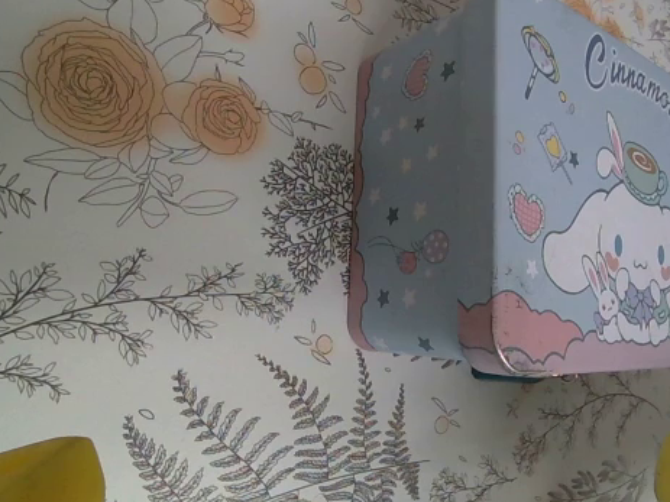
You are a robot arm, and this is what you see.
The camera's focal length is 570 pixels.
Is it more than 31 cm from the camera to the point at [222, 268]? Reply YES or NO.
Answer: NO
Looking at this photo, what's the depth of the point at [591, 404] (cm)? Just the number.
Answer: 31.6
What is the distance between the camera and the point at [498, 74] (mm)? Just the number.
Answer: 170
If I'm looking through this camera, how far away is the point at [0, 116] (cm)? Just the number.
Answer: 16.0
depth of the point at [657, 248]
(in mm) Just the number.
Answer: 222
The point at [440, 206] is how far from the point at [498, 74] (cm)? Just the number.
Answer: 4.5
